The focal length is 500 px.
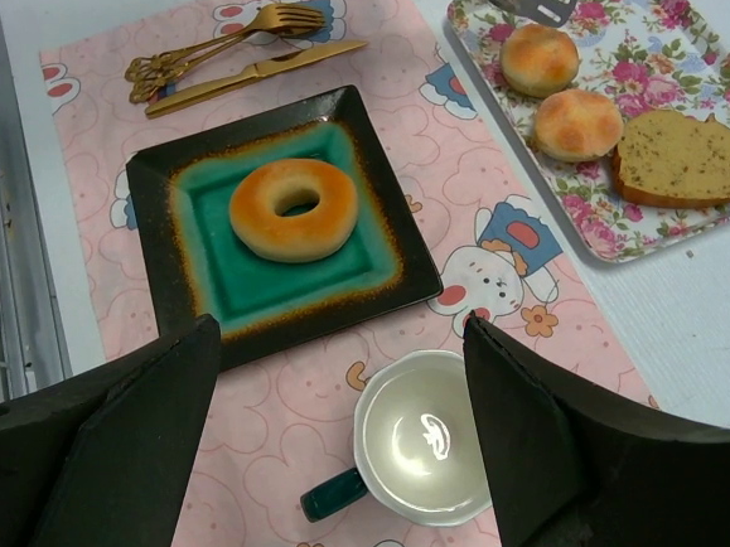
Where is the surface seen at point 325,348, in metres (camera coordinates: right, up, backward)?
(-0.029, -0.056, -0.367)

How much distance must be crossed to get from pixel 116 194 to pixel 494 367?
0.41 meters

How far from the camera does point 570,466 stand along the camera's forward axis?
0.08 m

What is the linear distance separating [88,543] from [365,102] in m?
0.42

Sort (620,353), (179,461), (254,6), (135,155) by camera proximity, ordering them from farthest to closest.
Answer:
(254,6) → (135,155) → (620,353) → (179,461)

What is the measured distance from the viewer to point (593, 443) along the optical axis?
2.76 inches

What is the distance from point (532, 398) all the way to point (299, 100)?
415 mm

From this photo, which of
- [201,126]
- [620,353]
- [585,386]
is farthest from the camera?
[201,126]

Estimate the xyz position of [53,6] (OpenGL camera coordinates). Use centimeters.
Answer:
(-32.8, 28.1, -51.2)

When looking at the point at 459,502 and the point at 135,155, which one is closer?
the point at 459,502

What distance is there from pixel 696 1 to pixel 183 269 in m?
0.54

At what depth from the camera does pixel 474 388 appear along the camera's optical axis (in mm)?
136

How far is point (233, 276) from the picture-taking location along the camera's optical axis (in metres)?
0.39

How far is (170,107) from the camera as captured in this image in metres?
0.46

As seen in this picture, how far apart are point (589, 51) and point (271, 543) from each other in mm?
492

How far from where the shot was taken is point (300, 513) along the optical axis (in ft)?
1.09

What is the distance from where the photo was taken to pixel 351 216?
371 millimetres

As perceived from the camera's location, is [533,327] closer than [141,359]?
No

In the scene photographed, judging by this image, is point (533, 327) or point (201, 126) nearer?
point (533, 327)

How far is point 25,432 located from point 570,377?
92mm

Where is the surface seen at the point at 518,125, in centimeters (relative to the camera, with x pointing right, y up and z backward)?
(13.5, 13.1, -43.4)

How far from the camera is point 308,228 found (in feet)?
1.18

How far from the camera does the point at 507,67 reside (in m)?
0.42
